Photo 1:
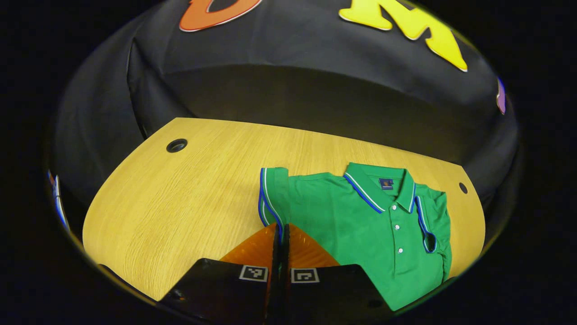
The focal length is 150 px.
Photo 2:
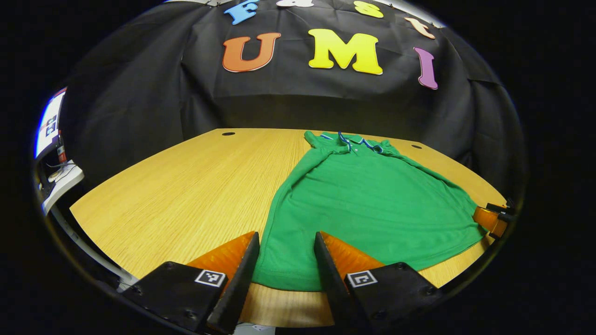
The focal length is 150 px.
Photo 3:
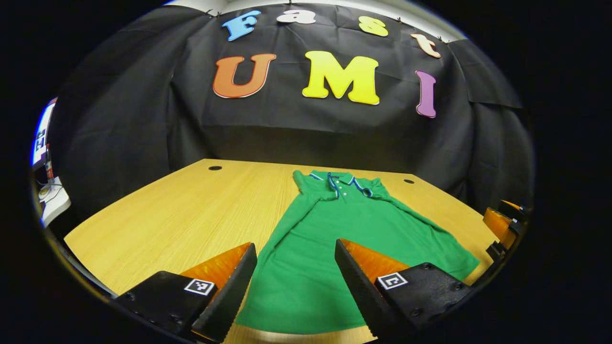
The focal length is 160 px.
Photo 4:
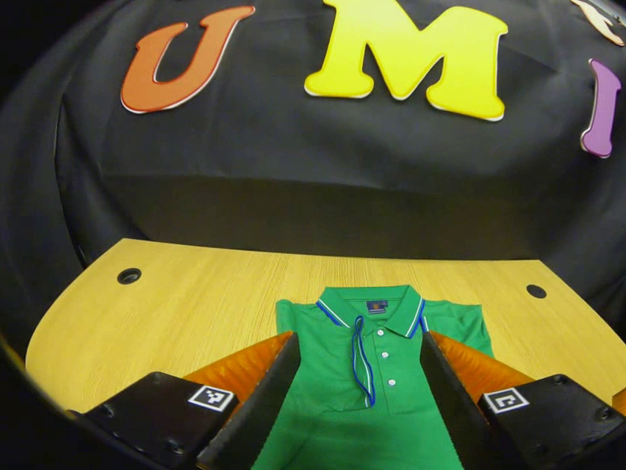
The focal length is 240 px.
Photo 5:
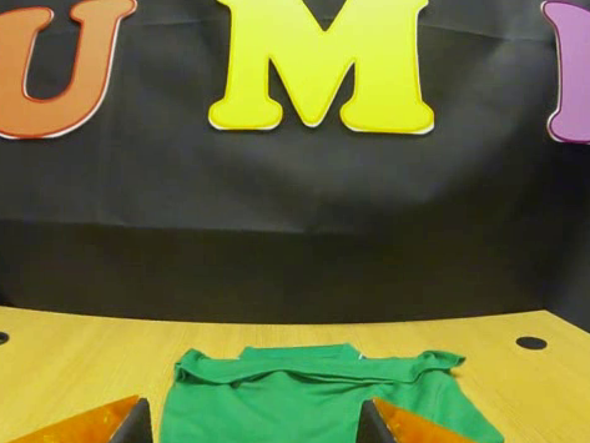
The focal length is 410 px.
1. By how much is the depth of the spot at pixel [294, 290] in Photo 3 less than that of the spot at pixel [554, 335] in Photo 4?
67 millimeters
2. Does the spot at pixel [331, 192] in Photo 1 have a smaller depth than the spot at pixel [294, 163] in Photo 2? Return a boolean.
true
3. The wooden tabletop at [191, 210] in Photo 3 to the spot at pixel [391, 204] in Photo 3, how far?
481 millimeters
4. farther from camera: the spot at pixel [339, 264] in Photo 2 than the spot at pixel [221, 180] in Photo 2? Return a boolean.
false
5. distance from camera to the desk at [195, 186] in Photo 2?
205 millimeters
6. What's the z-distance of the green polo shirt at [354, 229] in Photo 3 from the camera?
271 millimeters
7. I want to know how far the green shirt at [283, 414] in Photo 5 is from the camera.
354 millimeters
